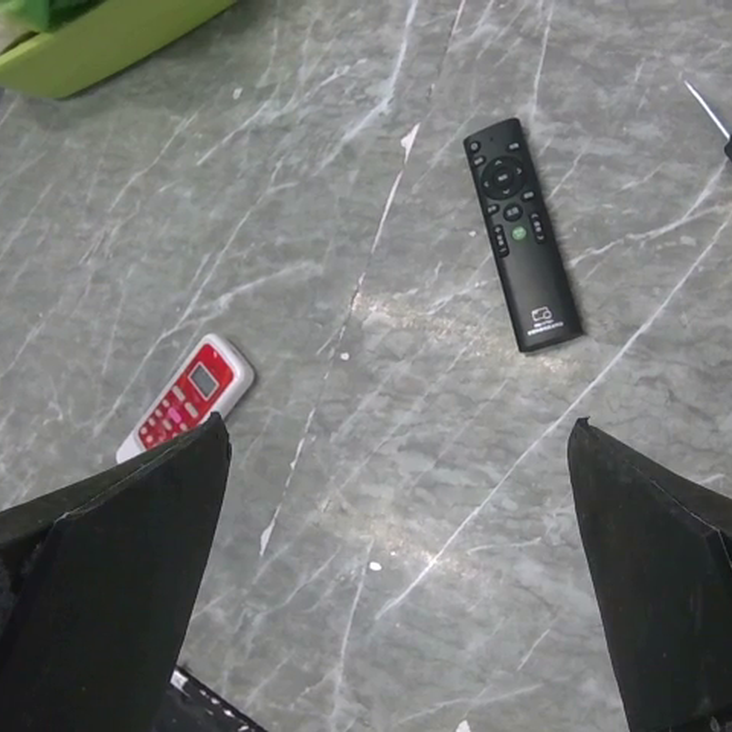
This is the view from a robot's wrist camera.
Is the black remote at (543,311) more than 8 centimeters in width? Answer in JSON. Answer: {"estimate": false}
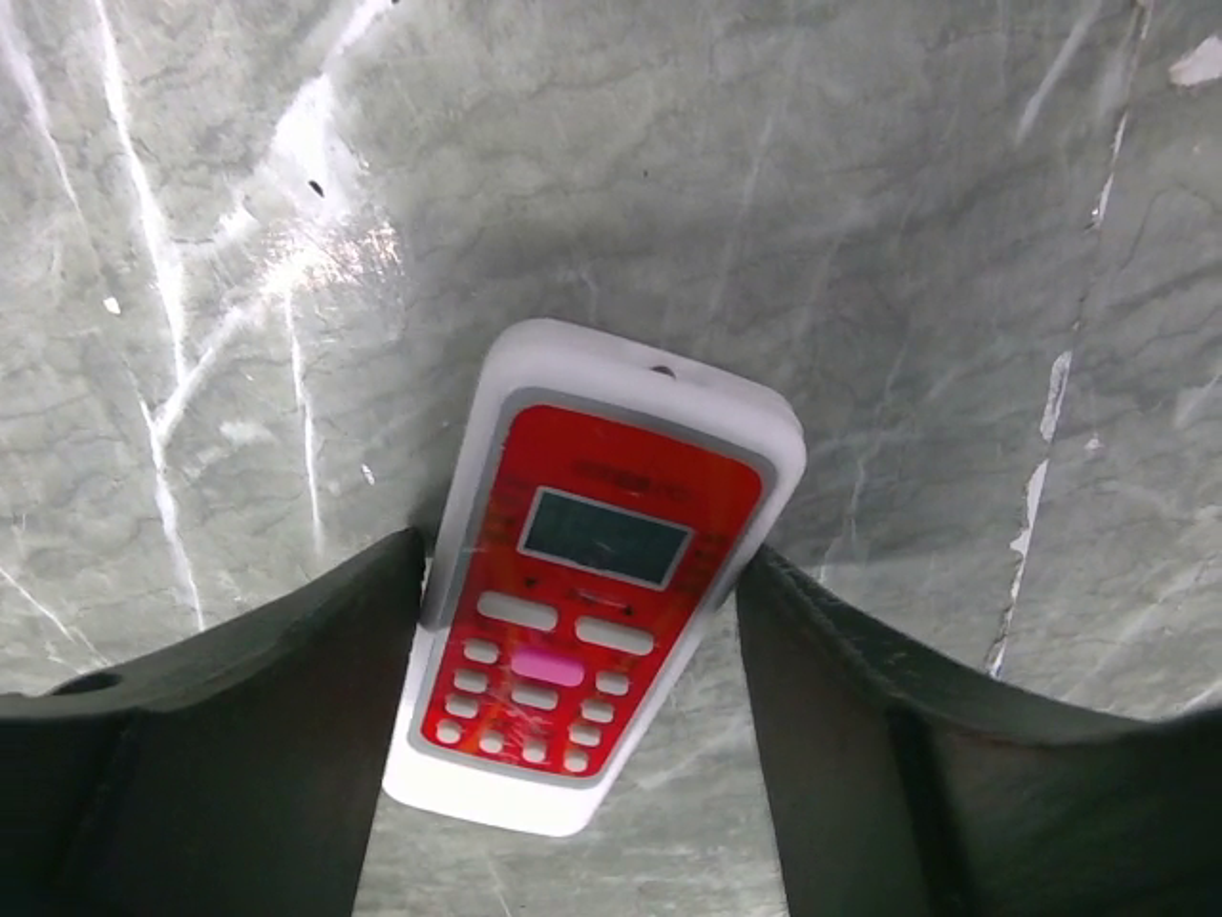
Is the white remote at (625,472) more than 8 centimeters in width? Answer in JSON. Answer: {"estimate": false}
